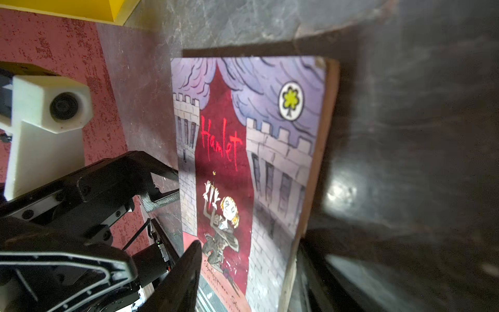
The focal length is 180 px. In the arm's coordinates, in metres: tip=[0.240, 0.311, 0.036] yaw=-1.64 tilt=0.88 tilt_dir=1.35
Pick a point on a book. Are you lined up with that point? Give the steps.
Book: at (253, 107)
Going straight down, the gripper lands at: (260, 239)
Error right in the image ≈ -0.009 m
Error up in the image ≈ 0.070 m
Image right, in the arm's axes = (cos(yaw), sin(yaw)) = (cos(-1.64), sin(-1.64)) = (-0.069, -0.998)
Image up, in the arm's axes = (-sin(yaw), cos(yaw)) = (0.998, -0.069)
Move = error right × image right + error up × image up = -0.009 × (-0.069, -0.998) + 0.070 × (0.998, -0.069) = (0.070, 0.004) m
Target = tip + move = (0.240, 0.311) + (0.070, 0.004) = (0.310, 0.315) m
Length of the move = √(0.070² + 0.004²) = 0.070 m
Lined up (within 0.02 m)? 0.070 ≥ 0.02, so no
